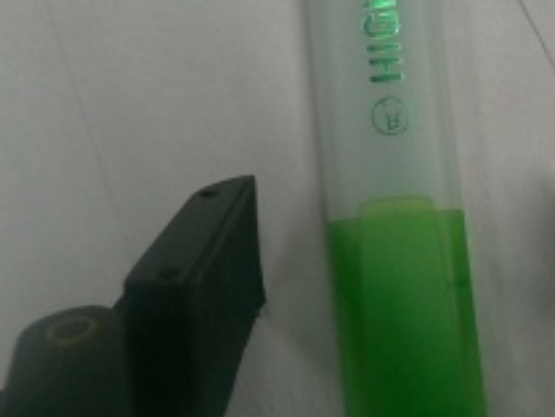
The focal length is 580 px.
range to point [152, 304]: 6.8 cm.
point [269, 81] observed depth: 11.7 cm.
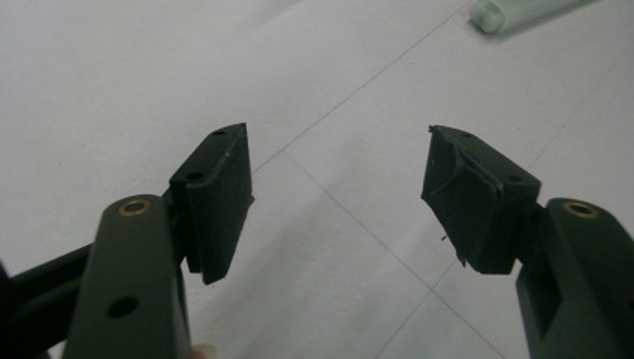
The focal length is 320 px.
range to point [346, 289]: 13.3 cm.
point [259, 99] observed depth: 17.7 cm.
